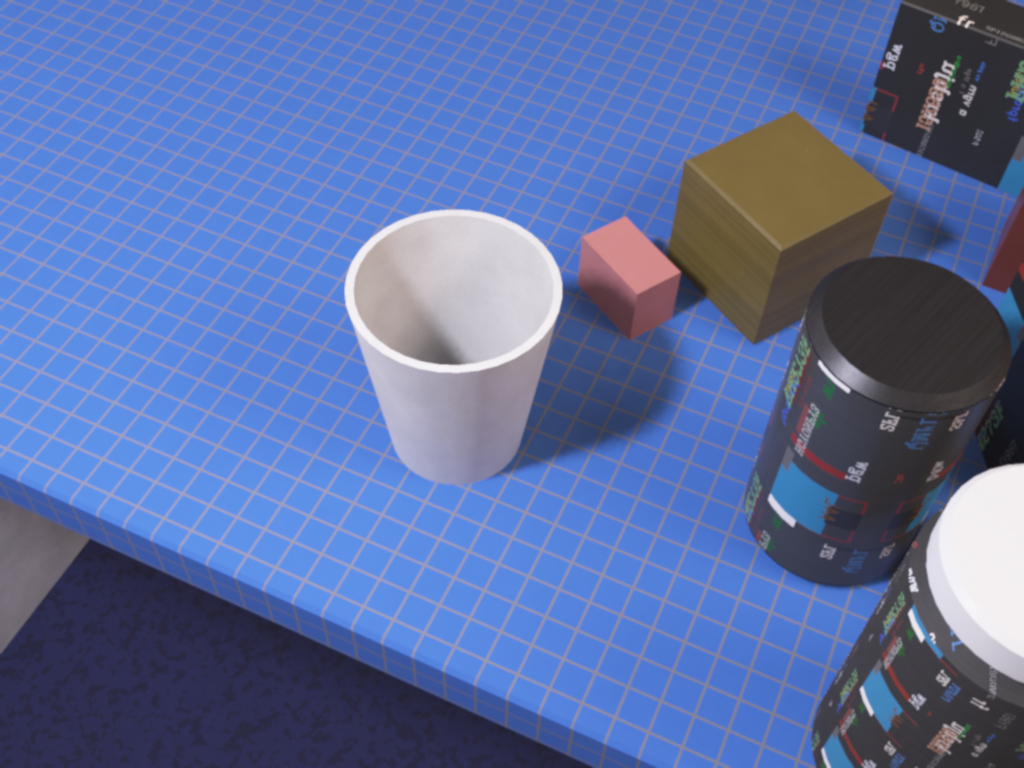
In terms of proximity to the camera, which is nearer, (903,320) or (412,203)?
(903,320)

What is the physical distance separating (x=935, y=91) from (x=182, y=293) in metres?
0.37

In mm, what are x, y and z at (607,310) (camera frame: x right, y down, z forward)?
(43, -33, 545)

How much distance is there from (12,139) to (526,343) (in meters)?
0.34

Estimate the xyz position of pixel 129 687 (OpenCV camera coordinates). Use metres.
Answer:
(-0.407, 0.323, 1.283)

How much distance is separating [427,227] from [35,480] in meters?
0.19

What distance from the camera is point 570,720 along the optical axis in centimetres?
43.2

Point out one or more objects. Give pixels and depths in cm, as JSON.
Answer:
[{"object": "block", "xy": [628, 277], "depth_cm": 52.0}]

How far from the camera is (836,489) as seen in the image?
0.41 meters

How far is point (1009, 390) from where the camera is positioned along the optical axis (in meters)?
0.48

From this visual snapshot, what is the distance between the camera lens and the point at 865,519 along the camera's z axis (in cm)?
42.3

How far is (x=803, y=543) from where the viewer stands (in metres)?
0.45

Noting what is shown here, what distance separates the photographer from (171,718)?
1.26 metres

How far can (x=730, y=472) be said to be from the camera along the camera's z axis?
49.8 centimetres

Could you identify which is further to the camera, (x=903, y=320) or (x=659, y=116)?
(x=659, y=116)

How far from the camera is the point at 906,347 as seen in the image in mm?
382

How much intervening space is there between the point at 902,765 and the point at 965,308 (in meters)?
0.15

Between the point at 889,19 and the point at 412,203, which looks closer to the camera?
the point at 412,203
